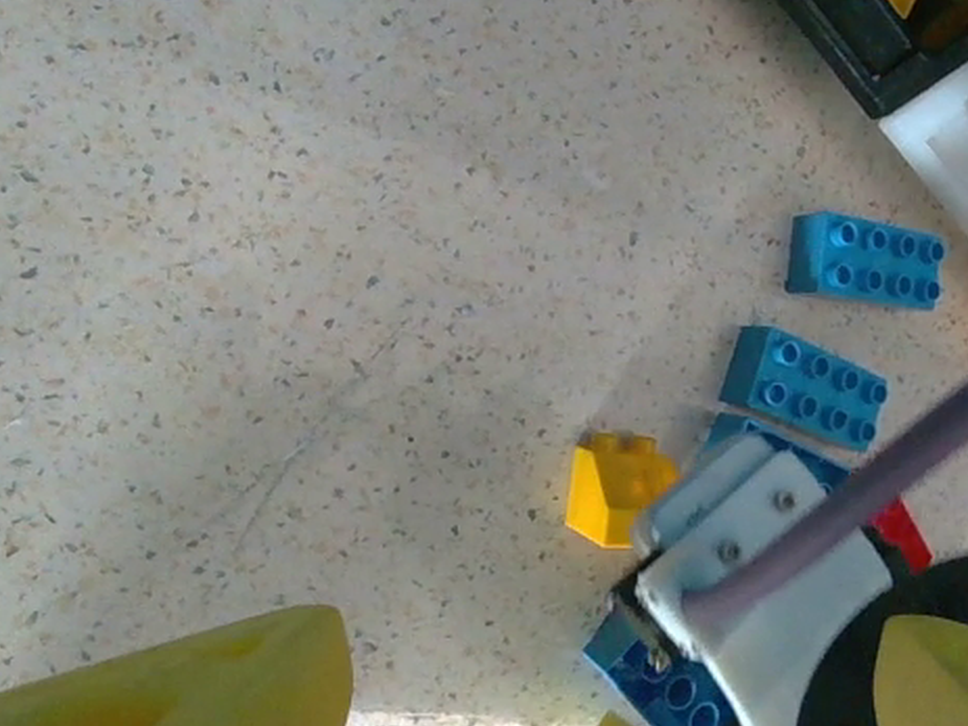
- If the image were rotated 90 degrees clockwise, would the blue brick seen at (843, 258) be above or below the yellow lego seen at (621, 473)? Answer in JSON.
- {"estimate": "below"}
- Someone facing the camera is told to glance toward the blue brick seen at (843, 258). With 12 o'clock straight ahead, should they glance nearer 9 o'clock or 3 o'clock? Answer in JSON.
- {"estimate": "9 o'clock"}
